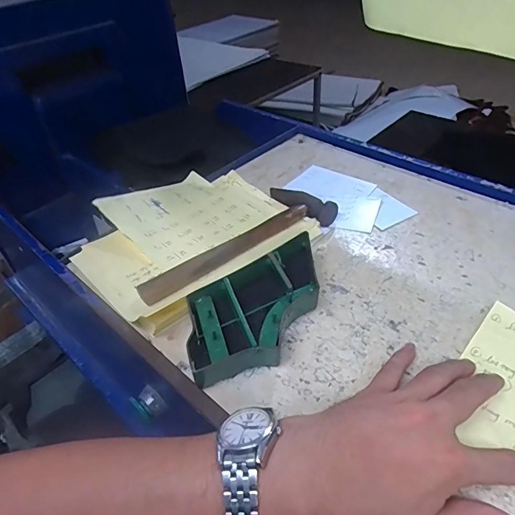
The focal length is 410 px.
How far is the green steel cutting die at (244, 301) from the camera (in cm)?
38.0
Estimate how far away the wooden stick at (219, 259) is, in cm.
44.5
